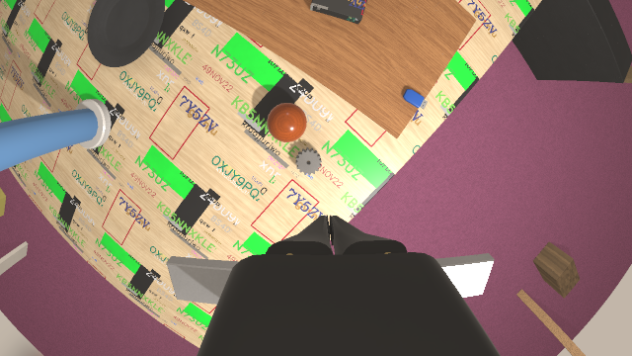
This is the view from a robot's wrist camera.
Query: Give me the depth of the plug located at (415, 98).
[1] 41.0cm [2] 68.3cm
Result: 1
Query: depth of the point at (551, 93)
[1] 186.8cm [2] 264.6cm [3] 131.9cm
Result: 3
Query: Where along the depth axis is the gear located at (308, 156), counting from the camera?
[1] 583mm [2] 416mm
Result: 2
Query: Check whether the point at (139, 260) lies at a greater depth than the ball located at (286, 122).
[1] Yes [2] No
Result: 1
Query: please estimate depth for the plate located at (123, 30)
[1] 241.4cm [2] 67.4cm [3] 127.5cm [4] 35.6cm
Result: 4
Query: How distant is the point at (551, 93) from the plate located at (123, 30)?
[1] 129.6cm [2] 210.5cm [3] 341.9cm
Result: 2
